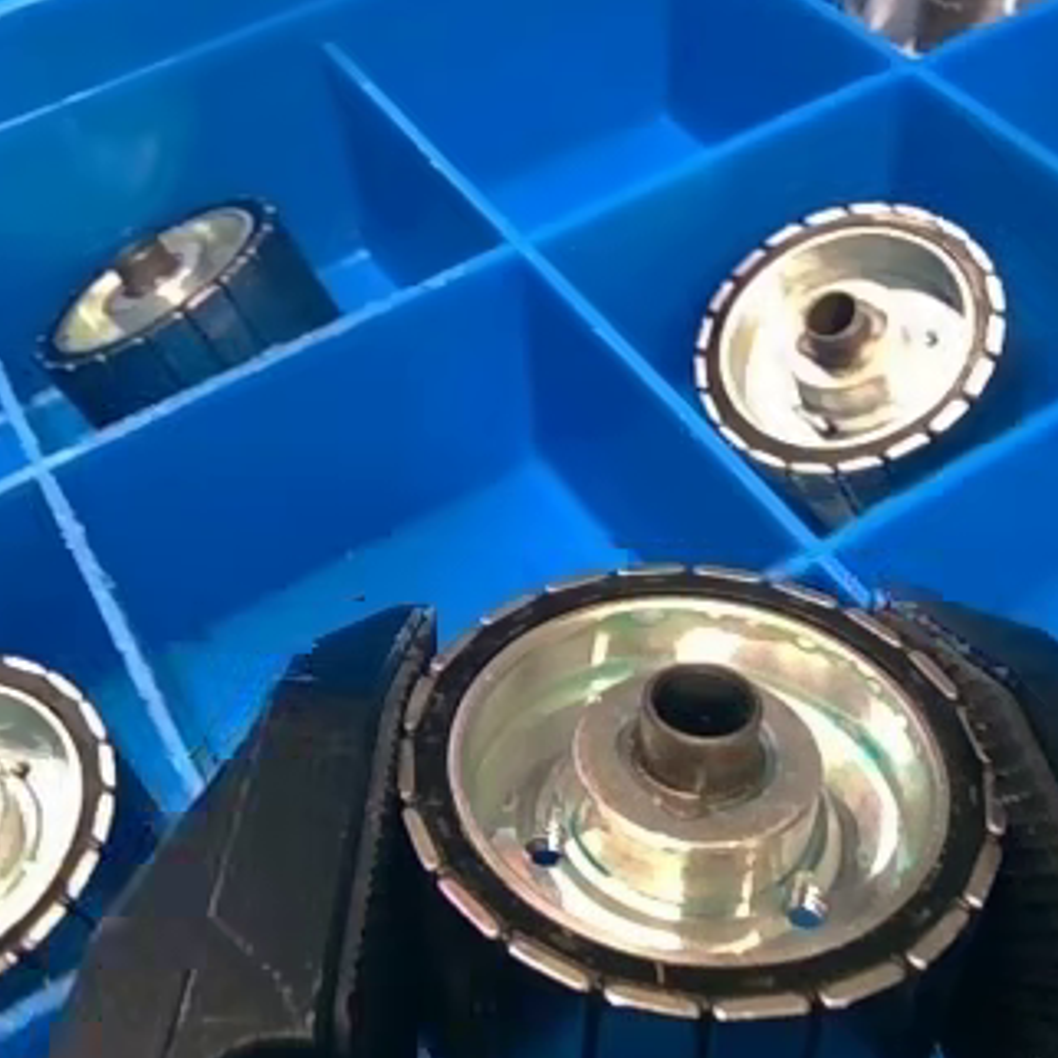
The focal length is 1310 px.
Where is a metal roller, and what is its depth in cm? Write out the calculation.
Position in the image: (701, 816)
Edges: (432, 885), (990, 885)
Size in pixels = 990 − 432 = 558 px
Real size ≈ 3.0 cm
Depth = focal length × real size ÷ size in pixels = 1310 × 3.0 ÷ 558 = 7.0 cm
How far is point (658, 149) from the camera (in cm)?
20.4
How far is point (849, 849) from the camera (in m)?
0.074
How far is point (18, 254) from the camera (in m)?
0.163
